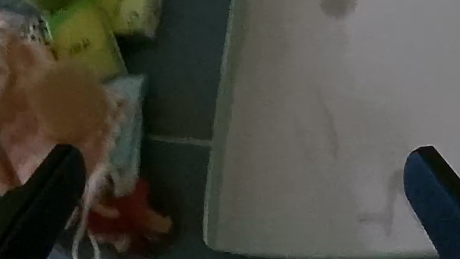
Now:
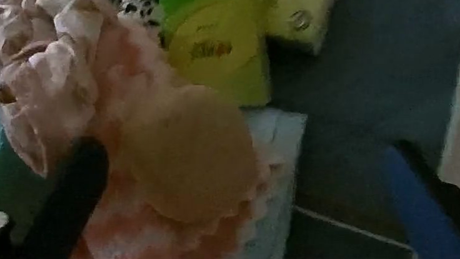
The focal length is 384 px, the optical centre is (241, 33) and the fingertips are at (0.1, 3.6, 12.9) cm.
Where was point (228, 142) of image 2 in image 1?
[84, 87]
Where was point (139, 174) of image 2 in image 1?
[38, 113]
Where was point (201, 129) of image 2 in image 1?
[67, 80]
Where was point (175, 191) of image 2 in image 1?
[58, 118]
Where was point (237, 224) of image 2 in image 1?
[102, 141]
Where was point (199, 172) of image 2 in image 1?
[72, 108]
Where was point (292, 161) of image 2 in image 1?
[136, 101]
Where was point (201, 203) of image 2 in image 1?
[75, 125]
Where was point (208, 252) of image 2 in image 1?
[89, 162]
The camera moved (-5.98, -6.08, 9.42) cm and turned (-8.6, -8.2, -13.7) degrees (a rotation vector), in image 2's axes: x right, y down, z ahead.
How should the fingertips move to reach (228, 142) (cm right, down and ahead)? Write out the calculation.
In image 1: (84, 87)
Lens distortion: noticeable, but triangulation still works here
Corrected for the turn = (84, 87) rotated by (8.6, 8.2, 13.7) degrees = (144, -2)
Disparity in y = -2 - 142 = -144 px
Pixels from centre = -2 - 33 = -35 px
Depth = (focal length * move down - pixels from centre * move ahead) / disparity = (384 * (-6.08) - (-35) * 9.42) / (-144) = (-2334.72 - (-329.7)) / (-144) = -2005.02 / (-144) = 13.9 cm
Right of the camera: about -0.5 cm
Down from the camera: about 4.1 cm
Offset = (right, down, depth) - fingertips = (-0.5, 4.1, 13.9) - (0.1, 3.6, 12.9) = (-0.6, 0.5, 1.0) cm
Between the fingers? maybe
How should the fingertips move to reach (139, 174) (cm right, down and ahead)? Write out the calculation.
In image 1: (38, 113)
Lens distortion: noticeable, but triangulation still works here
Corrected for the turn = (38, 113) rotated by (8.6, 8.2, 13.7) degrees = (100, 11)
Disparity in y = 11 - 174 = -163 px
Pixels from centre = 11 - 33 = -22 px
Depth = (focal length * move down - pixels from centre * move ahead) / disparity = (384 * (-6.08) - (-22) * 9.42) / (-163) = (-2334.72 - (-207.24)) / (-163) = -2127.48 / (-163) = 13.1 cm
Right of the camera: about -3.7 cm
Down from the camera: about 5.1 cm
Offset = (right, down, depth) - fingertips = (-3.7, 5.1, 13.1) - (0.1, 3.6, 12.9) = (-3.8, 1.5, 0.2) cm
Between the fingers? maybe
